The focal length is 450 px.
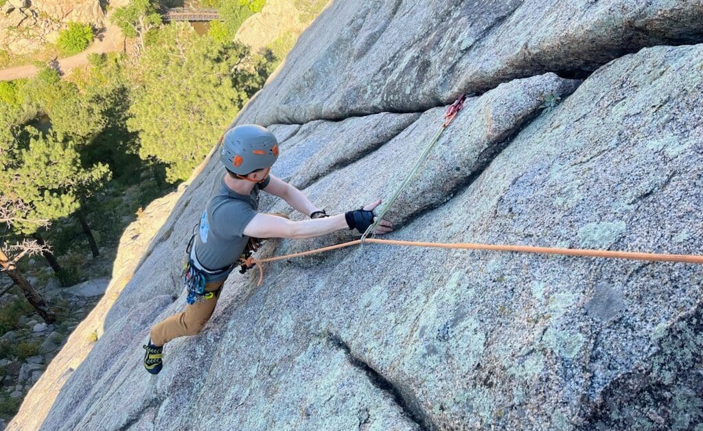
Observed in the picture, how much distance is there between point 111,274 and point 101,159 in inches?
513

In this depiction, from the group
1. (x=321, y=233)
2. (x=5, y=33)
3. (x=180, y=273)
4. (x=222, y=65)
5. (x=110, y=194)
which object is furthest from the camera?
(x=5, y=33)

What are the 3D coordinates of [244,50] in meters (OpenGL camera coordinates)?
(-8.17, 12.63, -34.22)

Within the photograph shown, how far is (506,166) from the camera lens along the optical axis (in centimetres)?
394

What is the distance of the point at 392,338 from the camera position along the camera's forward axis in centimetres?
379

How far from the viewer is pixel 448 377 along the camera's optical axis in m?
3.13

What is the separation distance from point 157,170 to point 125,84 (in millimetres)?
8952

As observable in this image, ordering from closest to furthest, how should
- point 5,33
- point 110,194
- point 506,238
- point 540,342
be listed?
point 540,342, point 506,238, point 110,194, point 5,33

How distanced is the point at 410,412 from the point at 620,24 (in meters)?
3.56

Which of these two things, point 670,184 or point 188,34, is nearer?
point 670,184

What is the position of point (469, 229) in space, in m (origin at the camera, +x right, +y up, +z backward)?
(1.02, -0.12, -3.87)

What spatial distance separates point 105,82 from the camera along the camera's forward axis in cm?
5688

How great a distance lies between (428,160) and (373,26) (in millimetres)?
6065

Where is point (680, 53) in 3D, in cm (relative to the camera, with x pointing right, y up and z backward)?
(240, 118, -326)

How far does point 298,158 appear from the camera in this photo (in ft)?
29.9

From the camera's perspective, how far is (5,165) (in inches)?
915

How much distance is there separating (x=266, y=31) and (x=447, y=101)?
202ft

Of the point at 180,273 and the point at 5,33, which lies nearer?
the point at 180,273

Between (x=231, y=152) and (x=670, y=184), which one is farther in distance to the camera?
(x=231, y=152)

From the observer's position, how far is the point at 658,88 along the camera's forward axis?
3.19 m

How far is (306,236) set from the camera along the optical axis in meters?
4.60

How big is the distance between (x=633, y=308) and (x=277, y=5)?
64.2 meters

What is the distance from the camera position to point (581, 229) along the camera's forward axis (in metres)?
3.00
